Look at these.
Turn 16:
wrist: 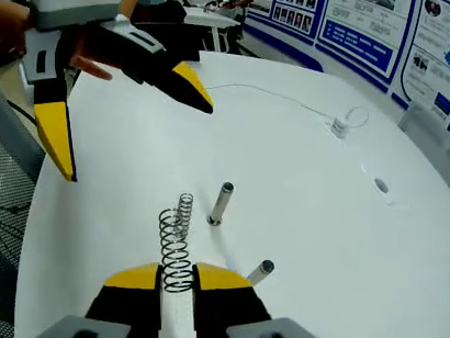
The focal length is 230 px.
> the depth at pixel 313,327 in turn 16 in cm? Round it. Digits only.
19
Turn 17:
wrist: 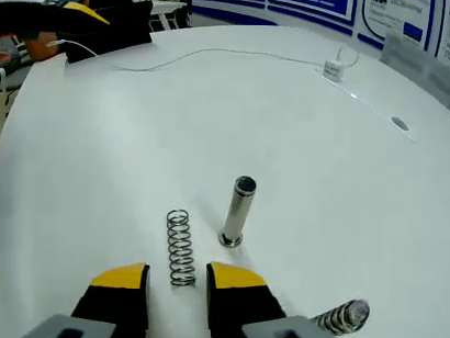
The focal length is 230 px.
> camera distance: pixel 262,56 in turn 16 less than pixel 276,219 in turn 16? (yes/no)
No.
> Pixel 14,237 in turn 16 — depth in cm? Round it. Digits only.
19
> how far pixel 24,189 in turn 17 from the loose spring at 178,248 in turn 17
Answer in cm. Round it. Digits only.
16
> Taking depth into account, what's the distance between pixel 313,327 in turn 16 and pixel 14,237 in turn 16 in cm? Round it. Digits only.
36
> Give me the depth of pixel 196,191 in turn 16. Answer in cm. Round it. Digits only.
28
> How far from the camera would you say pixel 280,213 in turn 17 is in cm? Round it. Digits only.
18
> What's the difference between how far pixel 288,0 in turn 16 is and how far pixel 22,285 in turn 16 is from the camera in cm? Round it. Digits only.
258
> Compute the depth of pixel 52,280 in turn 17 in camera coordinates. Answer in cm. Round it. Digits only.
11
